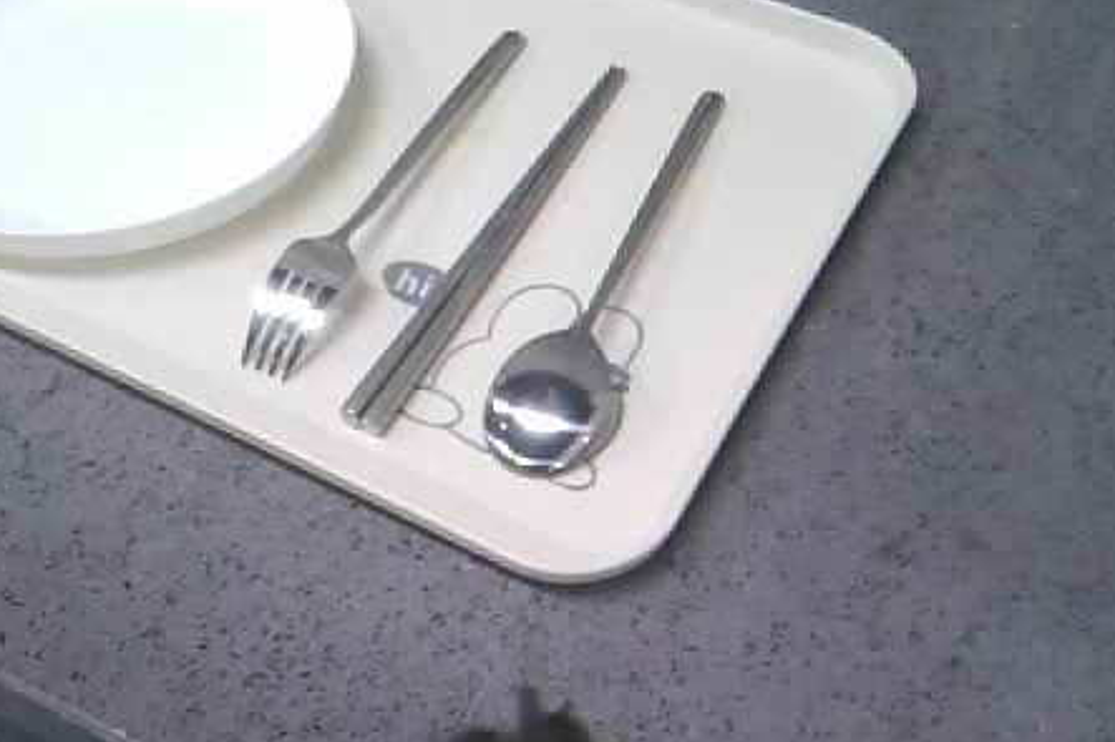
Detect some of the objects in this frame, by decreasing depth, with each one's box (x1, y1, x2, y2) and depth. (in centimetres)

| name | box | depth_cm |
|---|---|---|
| metal fork | [242, 30, 526, 380] | 38.4 |
| metal spoon | [483, 91, 725, 475] | 37.6 |
| metal chopsticks | [342, 65, 624, 435] | 37.5 |

